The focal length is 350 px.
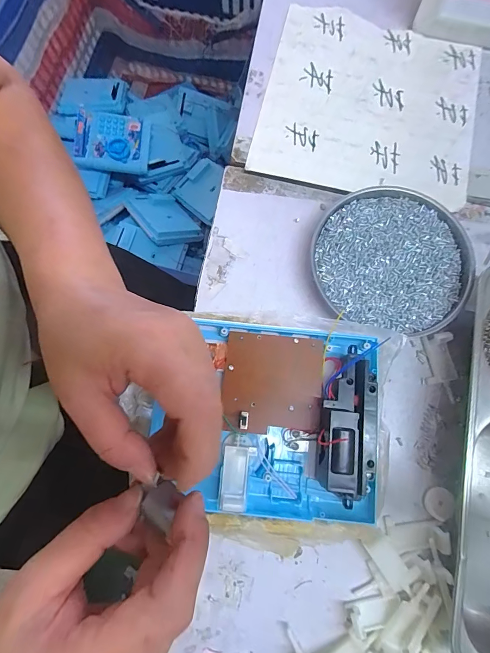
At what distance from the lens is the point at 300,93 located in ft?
1.173

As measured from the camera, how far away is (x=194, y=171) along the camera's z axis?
0.853 m

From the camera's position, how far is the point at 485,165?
337 mm

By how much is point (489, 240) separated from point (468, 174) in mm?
68

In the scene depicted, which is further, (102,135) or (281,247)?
(102,135)

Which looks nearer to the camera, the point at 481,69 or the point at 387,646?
the point at 387,646

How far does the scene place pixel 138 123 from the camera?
794 mm

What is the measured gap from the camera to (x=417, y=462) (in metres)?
0.285

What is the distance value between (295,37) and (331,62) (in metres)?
0.048

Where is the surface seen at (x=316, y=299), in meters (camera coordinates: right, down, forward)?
(0.065, -0.025, 0.314)

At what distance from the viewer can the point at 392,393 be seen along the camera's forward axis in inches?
11.70

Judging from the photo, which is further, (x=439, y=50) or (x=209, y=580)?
(x=439, y=50)

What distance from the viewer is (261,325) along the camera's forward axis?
26.8 cm

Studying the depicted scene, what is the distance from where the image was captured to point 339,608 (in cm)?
26.1

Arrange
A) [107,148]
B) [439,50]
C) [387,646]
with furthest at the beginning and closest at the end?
[107,148] > [439,50] > [387,646]

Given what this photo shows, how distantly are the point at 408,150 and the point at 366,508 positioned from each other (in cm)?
32.6

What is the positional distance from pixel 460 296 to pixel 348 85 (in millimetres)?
248

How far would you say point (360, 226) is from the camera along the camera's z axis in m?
0.309

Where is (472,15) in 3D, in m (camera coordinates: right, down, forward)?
(0.236, -0.323, 0.360)

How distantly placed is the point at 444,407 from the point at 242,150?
11.83 inches

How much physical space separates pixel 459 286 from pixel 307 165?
0.177 m

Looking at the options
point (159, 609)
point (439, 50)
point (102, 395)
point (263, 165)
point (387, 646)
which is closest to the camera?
point (159, 609)

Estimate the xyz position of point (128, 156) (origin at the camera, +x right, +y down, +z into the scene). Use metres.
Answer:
(-0.265, -0.386, 0.787)
